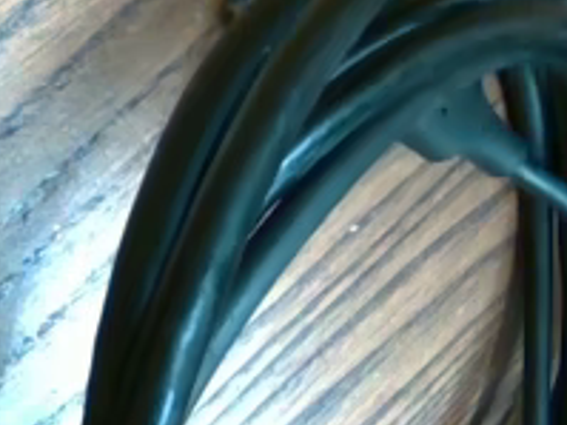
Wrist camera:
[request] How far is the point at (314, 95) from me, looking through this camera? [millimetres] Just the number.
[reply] 89
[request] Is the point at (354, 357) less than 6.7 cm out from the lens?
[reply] no
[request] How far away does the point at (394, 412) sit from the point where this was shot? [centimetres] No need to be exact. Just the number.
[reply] 15
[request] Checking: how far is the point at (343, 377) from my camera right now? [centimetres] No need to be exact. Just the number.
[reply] 14
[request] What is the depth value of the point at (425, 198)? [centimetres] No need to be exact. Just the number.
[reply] 14
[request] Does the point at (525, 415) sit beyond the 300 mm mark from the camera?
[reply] no
